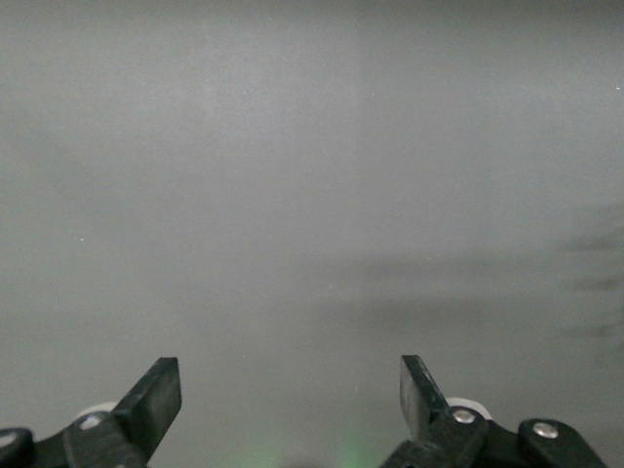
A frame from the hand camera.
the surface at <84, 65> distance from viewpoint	53 cm
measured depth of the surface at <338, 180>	56 cm
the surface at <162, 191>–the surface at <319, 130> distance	25 cm
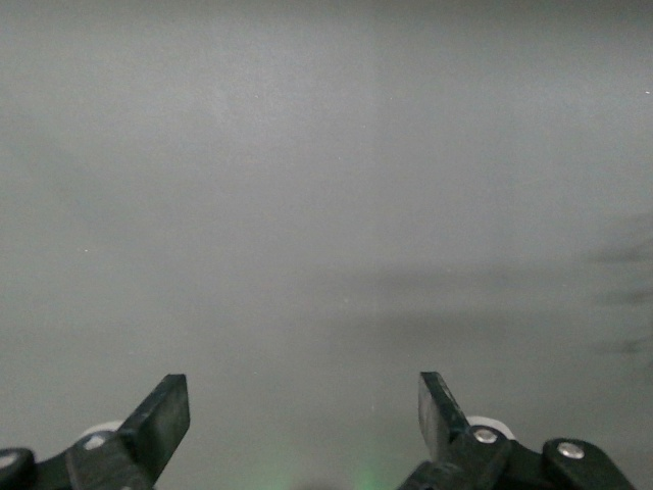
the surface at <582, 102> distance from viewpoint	53 cm
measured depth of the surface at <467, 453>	10 cm
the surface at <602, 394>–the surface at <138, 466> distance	71 cm
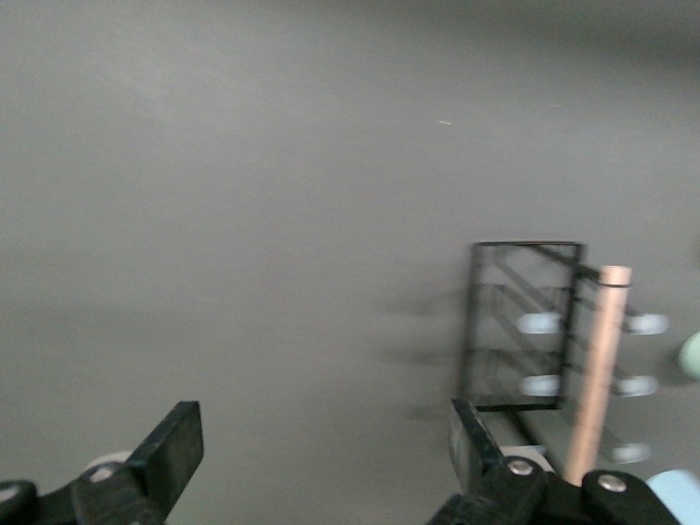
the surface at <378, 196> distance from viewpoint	50 cm
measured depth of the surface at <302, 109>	48 cm
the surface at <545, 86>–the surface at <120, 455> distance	71 cm
